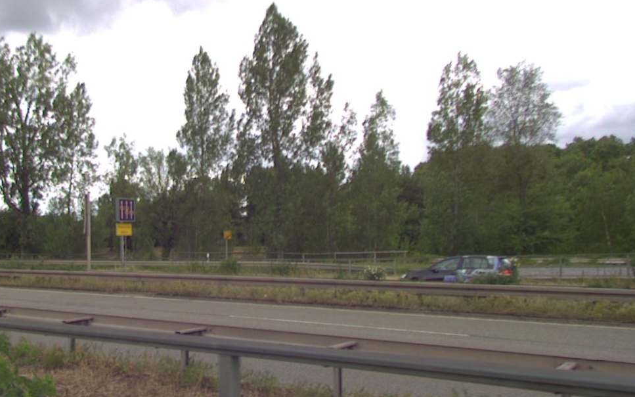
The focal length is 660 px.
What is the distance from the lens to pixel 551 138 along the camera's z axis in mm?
46731

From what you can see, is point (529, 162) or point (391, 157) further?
point (391, 157)

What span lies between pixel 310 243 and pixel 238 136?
12.1m

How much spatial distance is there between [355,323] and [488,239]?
120 feet

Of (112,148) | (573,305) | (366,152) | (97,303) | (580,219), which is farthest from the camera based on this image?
(112,148)

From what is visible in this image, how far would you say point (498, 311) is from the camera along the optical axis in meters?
17.3

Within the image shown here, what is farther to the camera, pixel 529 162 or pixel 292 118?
pixel 292 118

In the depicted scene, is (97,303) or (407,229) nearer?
(97,303)

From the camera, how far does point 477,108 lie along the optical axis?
48.7 m

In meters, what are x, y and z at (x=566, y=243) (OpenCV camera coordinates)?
(17.16, 3.23, 50.39)

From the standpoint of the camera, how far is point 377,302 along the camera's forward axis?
61.6 ft

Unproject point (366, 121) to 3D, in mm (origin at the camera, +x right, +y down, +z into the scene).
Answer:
(3412, -5602, 51501)

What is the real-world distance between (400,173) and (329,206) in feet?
18.9

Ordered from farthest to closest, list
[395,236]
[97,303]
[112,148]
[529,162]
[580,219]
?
[112,148] > [395,236] > [580,219] > [529,162] > [97,303]

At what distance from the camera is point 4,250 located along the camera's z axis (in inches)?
2743

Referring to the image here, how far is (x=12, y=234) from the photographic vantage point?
67363 millimetres

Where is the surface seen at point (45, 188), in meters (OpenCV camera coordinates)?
(-28.62, -1.19, 65.80)

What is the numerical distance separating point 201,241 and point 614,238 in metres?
30.3

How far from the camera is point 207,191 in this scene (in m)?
58.9

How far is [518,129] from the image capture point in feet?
145

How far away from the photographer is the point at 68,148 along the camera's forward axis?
62117 millimetres

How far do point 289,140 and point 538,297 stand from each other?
1288 inches

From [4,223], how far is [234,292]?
55335 millimetres
